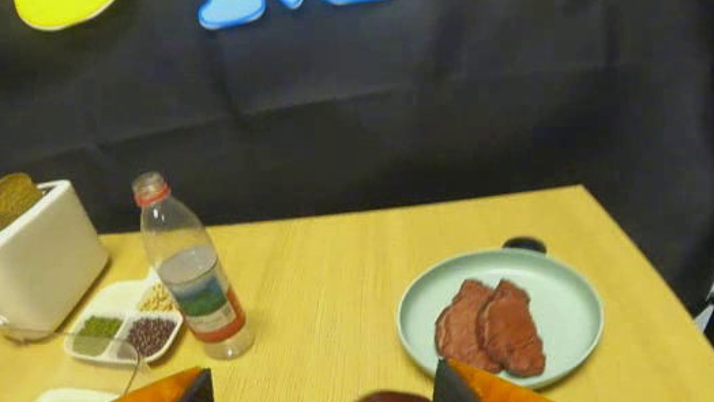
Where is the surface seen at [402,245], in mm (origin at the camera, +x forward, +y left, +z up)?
(570, -60, -67)

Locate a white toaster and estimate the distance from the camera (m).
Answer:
[27, 262], 0.447 m

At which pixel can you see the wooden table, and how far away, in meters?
(344,292), 0.502 meters

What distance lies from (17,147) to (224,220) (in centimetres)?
50.4

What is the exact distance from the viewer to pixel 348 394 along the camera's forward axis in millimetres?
362

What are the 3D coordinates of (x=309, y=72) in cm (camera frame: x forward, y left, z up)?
(67.3, 7.3, 23.2)

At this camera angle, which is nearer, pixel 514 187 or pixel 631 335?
pixel 631 335

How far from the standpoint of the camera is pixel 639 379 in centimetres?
30.1

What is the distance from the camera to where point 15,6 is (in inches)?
23.24

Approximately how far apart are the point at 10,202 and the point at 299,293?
419mm

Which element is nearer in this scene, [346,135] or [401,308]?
[401,308]

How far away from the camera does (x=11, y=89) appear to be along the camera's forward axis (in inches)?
26.32

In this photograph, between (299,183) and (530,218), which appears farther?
(299,183)

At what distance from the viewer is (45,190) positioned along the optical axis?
0.54 metres

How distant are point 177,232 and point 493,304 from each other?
0.30 m

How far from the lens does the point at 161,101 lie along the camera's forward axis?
27.32 inches

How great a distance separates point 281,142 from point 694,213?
2.703 ft

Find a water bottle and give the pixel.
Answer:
[191, 269]

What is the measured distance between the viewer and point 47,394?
36.1 cm

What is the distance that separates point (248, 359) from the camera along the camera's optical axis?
0.42 meters
